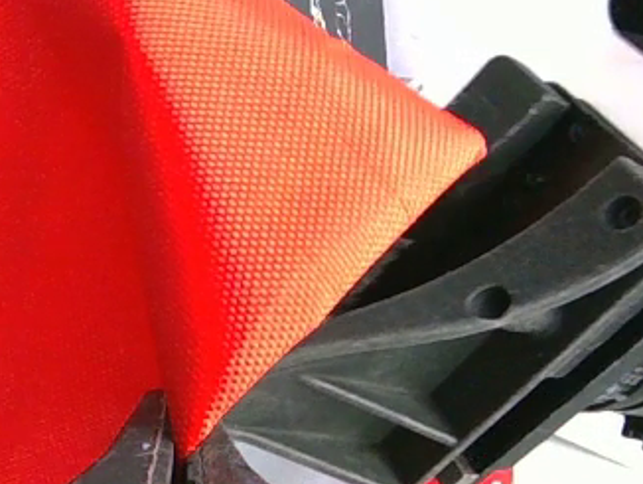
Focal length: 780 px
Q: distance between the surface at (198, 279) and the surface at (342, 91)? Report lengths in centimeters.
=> Around 3.6 cm.
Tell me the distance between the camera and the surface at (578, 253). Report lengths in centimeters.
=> Depth: 17.8 cm.
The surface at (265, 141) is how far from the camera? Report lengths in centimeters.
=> Close to 11.5 cm.
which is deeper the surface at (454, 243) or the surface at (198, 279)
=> That's the surface at (454, 243).
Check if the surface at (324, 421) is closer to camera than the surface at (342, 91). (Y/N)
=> N
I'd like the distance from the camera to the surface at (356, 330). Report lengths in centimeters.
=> Looks like 17.8 cm.
